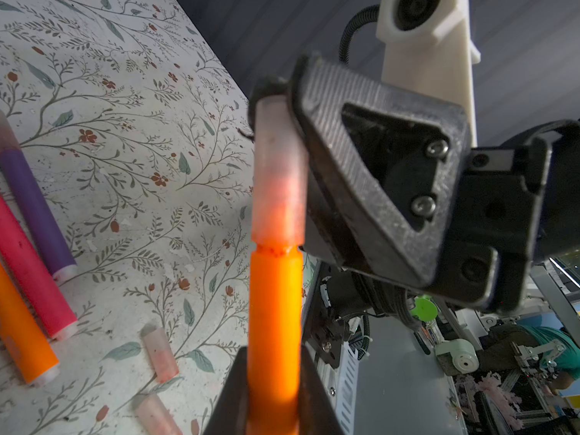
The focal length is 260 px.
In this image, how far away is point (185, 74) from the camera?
1.401 feet

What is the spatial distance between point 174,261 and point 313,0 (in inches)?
22.17

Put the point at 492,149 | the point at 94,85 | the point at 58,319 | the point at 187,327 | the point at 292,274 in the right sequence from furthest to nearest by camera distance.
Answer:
1. the point at 94,85
2. the point at 187,327
3. the point at 58,319
4. the point at 492,149
5. the point at 292,274

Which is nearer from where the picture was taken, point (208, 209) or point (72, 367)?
point (72, 367)

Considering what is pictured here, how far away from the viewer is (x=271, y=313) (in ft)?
0.22

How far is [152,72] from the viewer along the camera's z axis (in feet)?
1.19

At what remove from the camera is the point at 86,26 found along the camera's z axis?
0.30m

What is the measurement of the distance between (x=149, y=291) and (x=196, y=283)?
4.9cm

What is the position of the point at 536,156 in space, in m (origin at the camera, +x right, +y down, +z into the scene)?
(0.091, -0.021, 0.103)

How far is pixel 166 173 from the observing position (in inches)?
11.59

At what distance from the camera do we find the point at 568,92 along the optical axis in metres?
0.50

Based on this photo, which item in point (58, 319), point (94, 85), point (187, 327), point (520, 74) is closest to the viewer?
point (58, 319)

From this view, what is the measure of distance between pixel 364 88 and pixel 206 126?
378mm

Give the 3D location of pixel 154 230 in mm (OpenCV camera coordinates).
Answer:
(-135, 12, 249)

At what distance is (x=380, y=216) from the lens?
82mm

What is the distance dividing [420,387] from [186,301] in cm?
55.9

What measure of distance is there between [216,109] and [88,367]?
15.64 inches

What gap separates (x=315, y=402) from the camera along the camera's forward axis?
6.5cm

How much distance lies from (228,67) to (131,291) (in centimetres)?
59.1

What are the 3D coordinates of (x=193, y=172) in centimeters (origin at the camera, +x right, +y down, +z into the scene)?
(-12.8, -5.5, 33.1)

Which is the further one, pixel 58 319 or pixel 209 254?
pixel 209 254

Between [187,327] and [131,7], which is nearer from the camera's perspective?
[187,327]

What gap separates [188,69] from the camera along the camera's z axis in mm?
440
